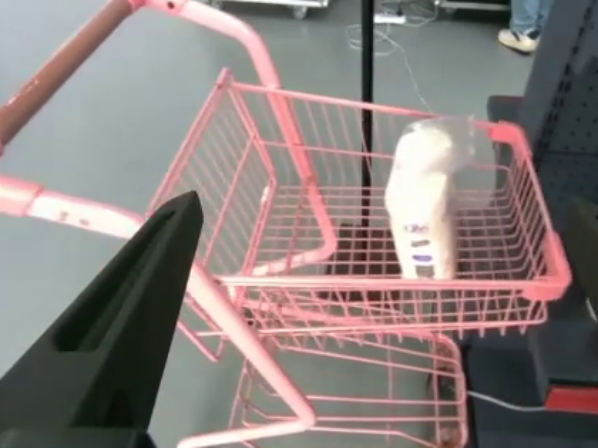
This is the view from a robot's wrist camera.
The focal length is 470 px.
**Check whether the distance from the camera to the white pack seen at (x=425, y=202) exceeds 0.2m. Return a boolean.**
true

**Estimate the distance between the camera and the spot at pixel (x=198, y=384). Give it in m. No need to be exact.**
I'd estimate 1.2m.

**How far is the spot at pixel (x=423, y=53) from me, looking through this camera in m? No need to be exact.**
Around 2.3m.

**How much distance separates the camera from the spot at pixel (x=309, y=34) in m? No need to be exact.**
About 2.5m from the camera.

